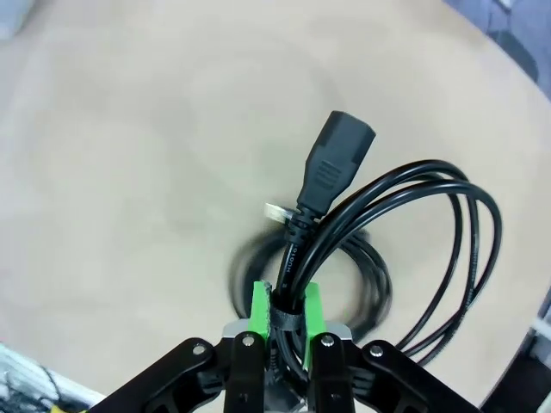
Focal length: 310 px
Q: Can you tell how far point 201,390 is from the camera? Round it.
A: 9 centimeters.
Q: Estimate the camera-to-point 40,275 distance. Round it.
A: 27 centimeters.
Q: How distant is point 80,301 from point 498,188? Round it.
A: 50 centimeters.
